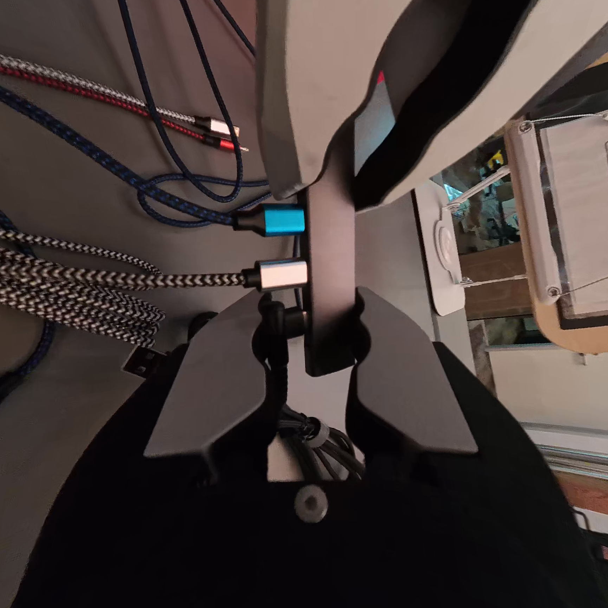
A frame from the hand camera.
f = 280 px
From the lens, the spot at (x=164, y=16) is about 17 cm away.
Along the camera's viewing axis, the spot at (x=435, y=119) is 8 cm out.
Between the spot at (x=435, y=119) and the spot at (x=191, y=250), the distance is 13 cm.
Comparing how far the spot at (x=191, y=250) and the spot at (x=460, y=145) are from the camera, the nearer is the spot at (x=460, y=145).
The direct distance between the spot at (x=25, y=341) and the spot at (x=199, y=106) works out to 16 cm.
